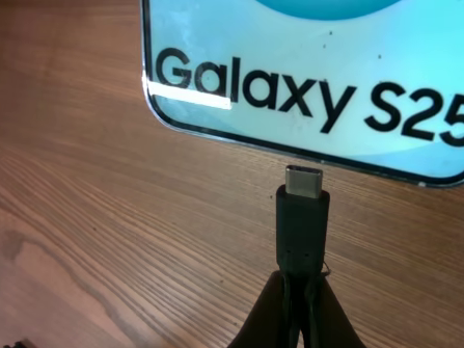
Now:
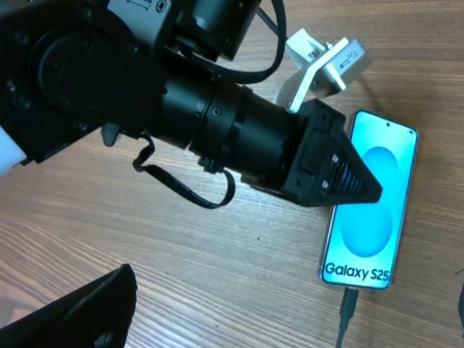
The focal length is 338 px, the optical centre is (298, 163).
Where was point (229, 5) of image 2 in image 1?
moved
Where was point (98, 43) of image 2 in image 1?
moved
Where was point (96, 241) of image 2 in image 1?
[103, 184]
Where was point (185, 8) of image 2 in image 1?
moved
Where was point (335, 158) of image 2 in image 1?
hidden
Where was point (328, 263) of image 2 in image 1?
moved
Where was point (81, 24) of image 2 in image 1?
moved
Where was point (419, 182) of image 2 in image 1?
hidden
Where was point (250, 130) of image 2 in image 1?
moved
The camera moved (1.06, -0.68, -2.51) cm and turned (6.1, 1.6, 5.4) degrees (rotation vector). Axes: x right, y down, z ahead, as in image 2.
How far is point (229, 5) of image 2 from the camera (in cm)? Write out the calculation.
Same point in image 1: it moved, so can't triangulate
Depth by eye ≈ 19.7 cm
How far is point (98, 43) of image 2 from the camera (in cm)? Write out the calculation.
Same point in image 1: it moved, so can't triangulate
Depth by eye ≈ 14.4 cm
